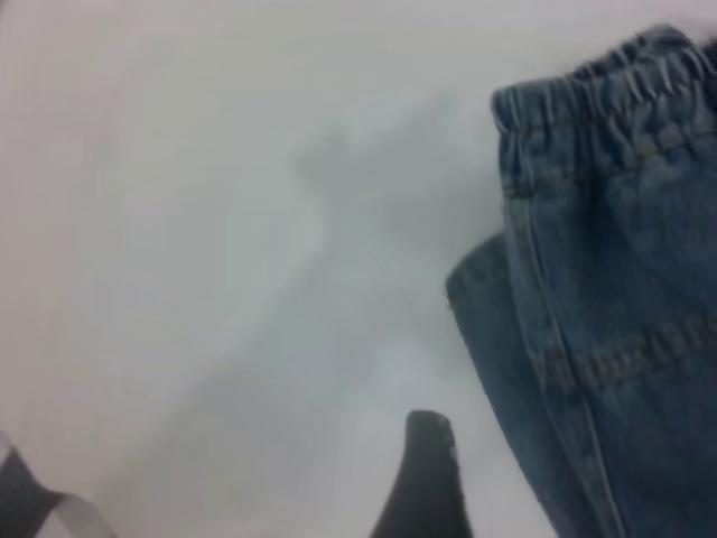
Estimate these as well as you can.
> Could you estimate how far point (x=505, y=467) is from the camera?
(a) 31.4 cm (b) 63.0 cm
(a)
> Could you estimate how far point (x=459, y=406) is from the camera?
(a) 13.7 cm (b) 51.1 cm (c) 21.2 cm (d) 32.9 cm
(d)
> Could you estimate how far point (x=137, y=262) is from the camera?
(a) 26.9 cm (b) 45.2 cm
(b)
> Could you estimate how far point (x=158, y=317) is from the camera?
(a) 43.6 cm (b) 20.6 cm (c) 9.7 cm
(a)
